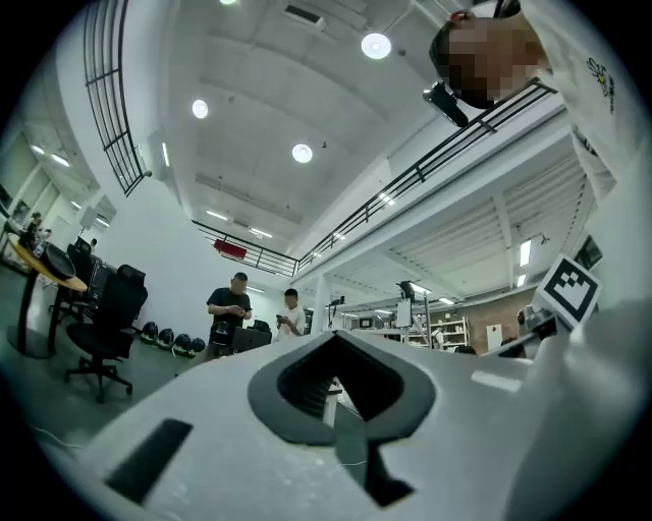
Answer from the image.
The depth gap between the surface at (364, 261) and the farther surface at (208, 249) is 0.43 meters.
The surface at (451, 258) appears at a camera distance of 2.69 meters.
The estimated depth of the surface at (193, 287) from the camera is 2.64 meters.
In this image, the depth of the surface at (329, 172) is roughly 4.81 meters.
